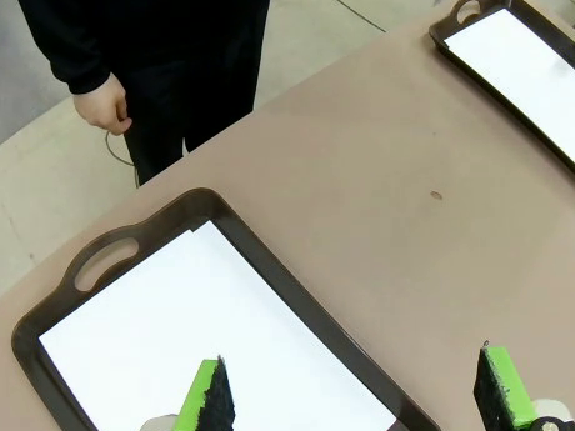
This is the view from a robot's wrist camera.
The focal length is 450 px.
Looking at this photo, what's the depth of the spot at (x=19, y=400)? Use cm. Answer in JSON.
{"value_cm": 40.5}
Let me know the depth of the spot at (x=306, y=56). Use cm. Answer in JSON.
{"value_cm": 182.5}
From where the camera sits, does the spot at (x=420, y=153) lie nearer than the spot at (x=371, y=342)? Answer in JSON.
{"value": false}
depth from camera for the spot at (x=338, y=180)
Use cm. Answer in JSON.
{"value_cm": 54.8}
Which object lies further away from the lens, the spot at (x=15, y=389) or the spot at (x=6, y=215)? Answer in JSON.
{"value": "spot at (x=6, y=215)"}
Work out how far the spot at (x=371, y=342) is from the spot at (x=19, y=400). Use cm. Answer in JSON.
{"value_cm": 39.8}
